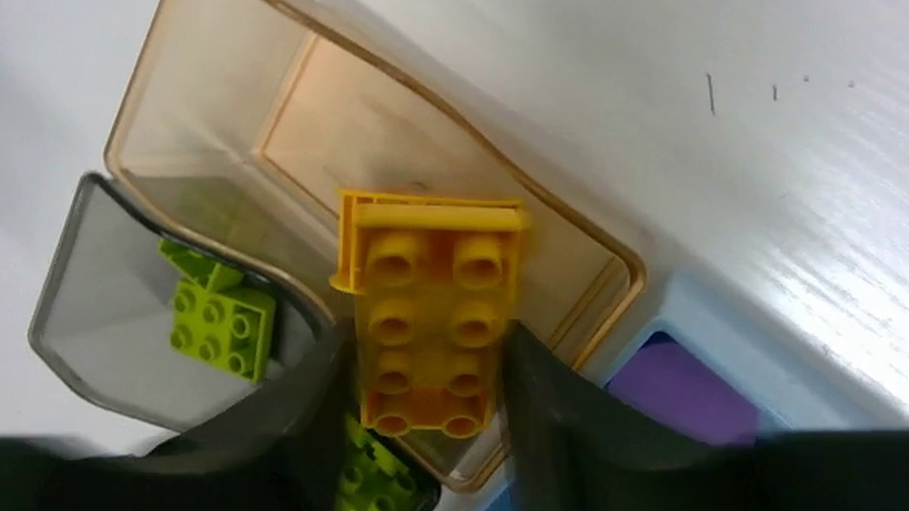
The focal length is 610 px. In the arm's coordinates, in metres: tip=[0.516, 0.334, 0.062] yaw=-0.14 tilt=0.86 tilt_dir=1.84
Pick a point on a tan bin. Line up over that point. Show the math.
Tan bin: at (337, 126)
Going straight down, the gripper lands at: (428, 328)
Gap right in the picture ≈ -0.072 m
Gap up in the picture ≈ 0.058 m
Picture right, in the arm's axes = (cos(yaw), sin(yaw)) = (cos(-0.14), sin(-0.14)) = (0.990, -0.140)
Picture up, in the arm's axes = (-sin(yaw), cos(yaw)) = (0.140, 0.990)
Move = gap right · picture right + gap up · picture up = -0.072 · (0.990, -0.140) + 0.058 · (0.140, 0.990) = (-0.063, 0.068) m
New position = tip + move = (0.516, 0.334) + (-0.063, 0.068) = (0.453, 0.402) m
Distance to move = √((-0.063)² + 0.068²) = 0.093 m
Lined up before the move (within 0.02 m)? 0.093 ≥ 0.02, so no
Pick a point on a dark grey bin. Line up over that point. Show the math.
Dark grey bin: at (106, 280)
Going straight down, the gripper lands at: (428, 328)
Gap right in the picture ≈ -0.158 m
Gap up in the picture ≈ -0.002 m
Picture right, in the arm's axes = (cos(yaw), sin(yaw)) = (cos(-0.14), sin(-0.14)) = (0.990, -0.140)
Picture up, in the arm's axes = (-sin(yaw), cos(yaw)) = (0.140, 0.990)
Move = gap right · picture right + gap up · picture up = -0.158 · (0.990, -0.140) + (-0.002) · (0.140, 0.990) = (-0.157, 0.020) m
New position = tip + move = (0.516, 0.334) + (-0.157, 0.020) = (0.359, 0.354) m
Distance to move = √((-0.157)² + 0.020²) = 0.158 m
Lined up before the move (within 0.02 m)? 0.158 ≥ 0.02, so no
